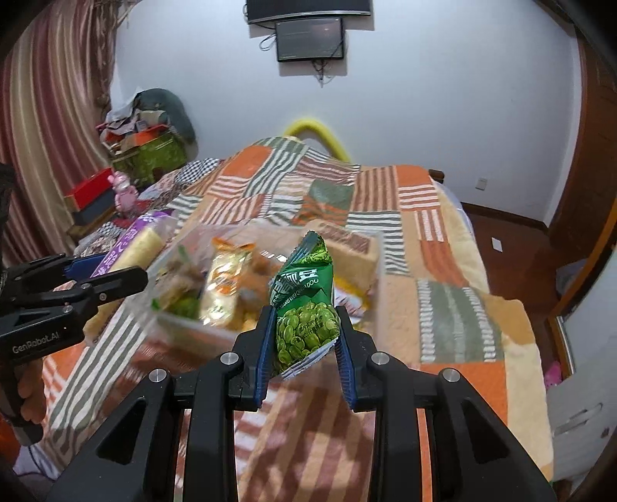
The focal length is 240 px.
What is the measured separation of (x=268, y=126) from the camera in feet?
4.638

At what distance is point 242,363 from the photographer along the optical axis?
76 millimetres

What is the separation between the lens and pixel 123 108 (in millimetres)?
1133

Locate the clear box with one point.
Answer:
(185,321)

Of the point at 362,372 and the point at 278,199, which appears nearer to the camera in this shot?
the point at 362,372

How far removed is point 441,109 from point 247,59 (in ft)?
4.138

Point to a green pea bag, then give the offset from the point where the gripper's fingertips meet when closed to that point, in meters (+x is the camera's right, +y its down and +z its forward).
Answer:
(305,309), offset (0.000, -0.014, -0.031)

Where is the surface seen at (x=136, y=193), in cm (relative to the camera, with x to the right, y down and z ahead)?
(-81.8, -31.4, 94.0)

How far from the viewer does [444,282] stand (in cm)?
27.6

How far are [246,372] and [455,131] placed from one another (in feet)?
5.549

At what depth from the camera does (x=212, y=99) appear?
1314 mm

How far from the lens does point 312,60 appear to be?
1.052 m

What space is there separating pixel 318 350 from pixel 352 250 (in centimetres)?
12.7

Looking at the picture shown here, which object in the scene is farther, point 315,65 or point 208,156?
point 208,156

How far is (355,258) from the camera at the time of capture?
0.660 feet

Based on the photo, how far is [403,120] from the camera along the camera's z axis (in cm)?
120.5

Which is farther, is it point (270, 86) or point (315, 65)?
point (270, 86)

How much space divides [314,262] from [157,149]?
1.723 meters

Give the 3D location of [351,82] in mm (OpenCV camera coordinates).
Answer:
(298, -1040, 1119)
